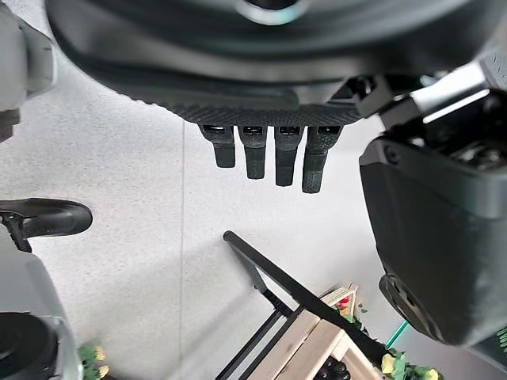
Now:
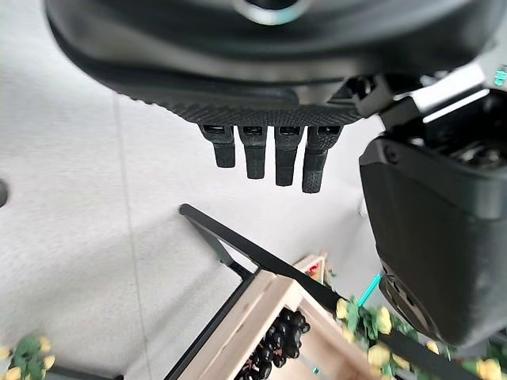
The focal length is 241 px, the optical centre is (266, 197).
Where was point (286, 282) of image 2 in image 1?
[332, 329]
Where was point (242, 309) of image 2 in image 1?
[286, 349]
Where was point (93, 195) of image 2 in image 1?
[156, 221]
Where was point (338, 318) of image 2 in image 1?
[383, 373]
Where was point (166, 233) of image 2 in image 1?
[210, 258]
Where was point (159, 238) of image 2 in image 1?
[204, 262]
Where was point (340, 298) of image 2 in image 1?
[385, 352]
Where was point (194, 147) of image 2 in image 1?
[241, 180]
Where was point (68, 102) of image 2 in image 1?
[148, 144]
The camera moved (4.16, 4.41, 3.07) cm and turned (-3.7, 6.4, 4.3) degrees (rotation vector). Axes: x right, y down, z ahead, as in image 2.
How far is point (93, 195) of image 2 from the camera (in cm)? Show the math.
In image 1: (156, 221)
Lens distortion: small
Corrected for the turn = (156, 221) rotated by (3.7, -6.4, -4.3) degrees = (124, 216)
Shift in x = 124 − 93 = 31 px
Pixels from centre = 124 − 266 = -142 px
Depth = (focal length × move right − pixels from centre × move ahead) / shift = (241 × 4.16 − (-142) × 3.07) / 31 = (1002.56 − (-435.94)) / 31 = 1438.5 / 31 = 46.4 cm
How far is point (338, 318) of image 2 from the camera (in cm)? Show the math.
In image 1: (383, 373)
Lens distortion: small
Corrected for the turn = (383, 373) rotated by (3.7, -6.4, -4.3) degrees = (358, 335)
Shift in x = 358 − 338 = 20 px
Pixels from centre = 358 − 266 = 92 px
Depth = (focal length × move right − pixels from centre × move ahead) / shift = (241 × 4.16 − 92 × 3.07) / 20 = (1002.56 − 282.44) / 20 = 720.12 / 20 = 36.0 cm
